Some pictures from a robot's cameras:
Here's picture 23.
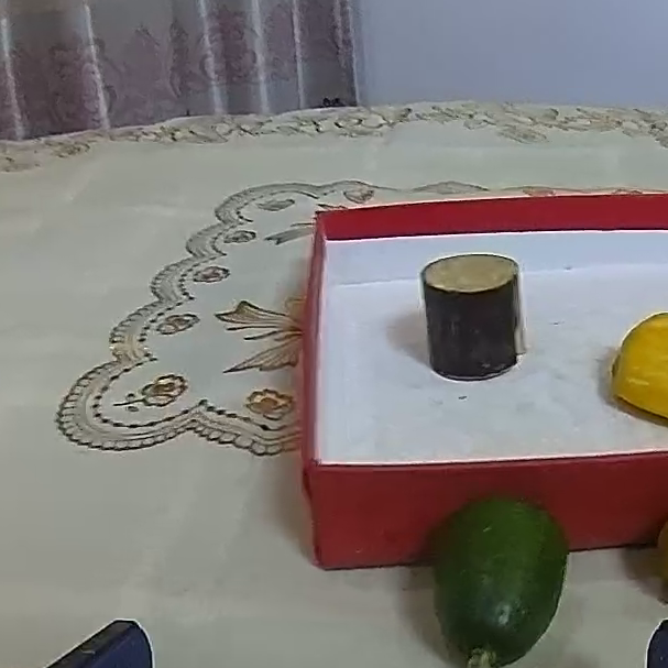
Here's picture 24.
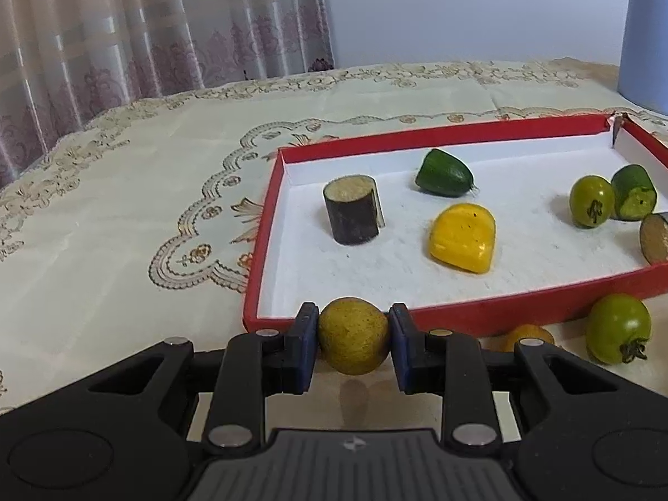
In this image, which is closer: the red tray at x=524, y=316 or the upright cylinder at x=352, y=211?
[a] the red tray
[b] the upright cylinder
[a]

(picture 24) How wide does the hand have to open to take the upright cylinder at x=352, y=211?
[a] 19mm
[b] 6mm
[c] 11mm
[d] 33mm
[d]

